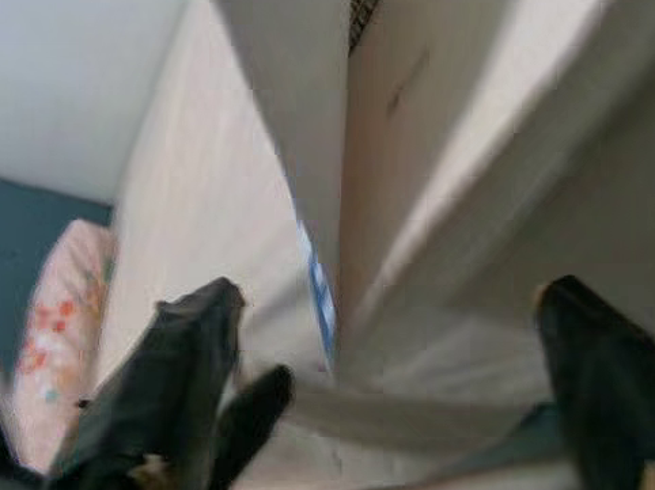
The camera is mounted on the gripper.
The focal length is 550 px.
Of point (75, 306) and point (223, 331), is the latter farther from the camera? Write 1 for yes and 0 for no. -> 0
For this image, determine the depth of point (56, 471). Don't use digits. -> Seven centimetres.
For this image, determine the depth of point (158, 405). Don't use digits. -> Seven centimetres.
Camera distance of point (87, 322)? Don't use digits. -> One hundred one centimetres.
Please determine how far apart point (158, 405) and point (75, 306) are. Don't use digits. -> One hundred five centimetres.
